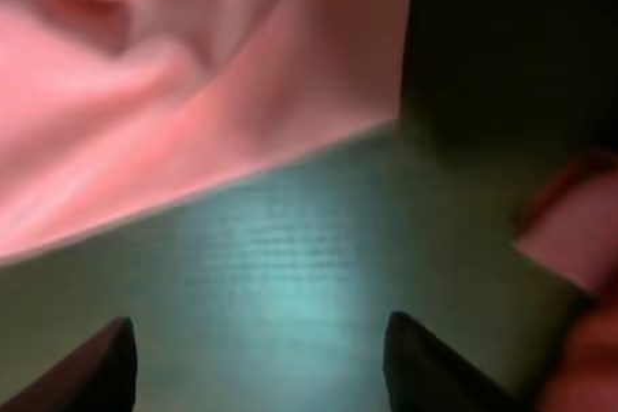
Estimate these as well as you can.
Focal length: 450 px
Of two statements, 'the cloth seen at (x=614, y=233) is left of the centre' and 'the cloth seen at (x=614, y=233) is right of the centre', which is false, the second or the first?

the first

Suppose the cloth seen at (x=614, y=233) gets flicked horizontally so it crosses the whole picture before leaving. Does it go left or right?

left

